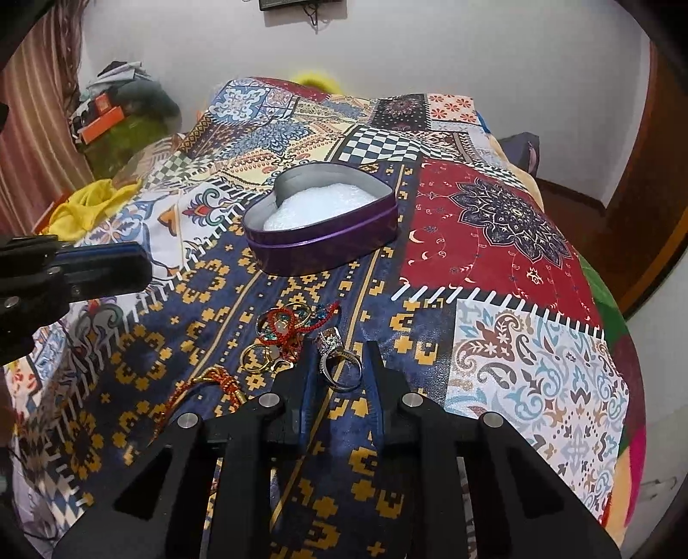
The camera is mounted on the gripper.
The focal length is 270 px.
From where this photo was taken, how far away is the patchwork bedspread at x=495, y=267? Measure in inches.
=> 5.7
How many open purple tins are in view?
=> one
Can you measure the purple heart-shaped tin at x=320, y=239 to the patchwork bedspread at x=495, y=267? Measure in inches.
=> 4.3
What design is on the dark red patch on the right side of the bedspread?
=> a dark flower-like mandala
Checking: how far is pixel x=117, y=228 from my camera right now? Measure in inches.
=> 7.2
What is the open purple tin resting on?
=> the patchwork bedspread
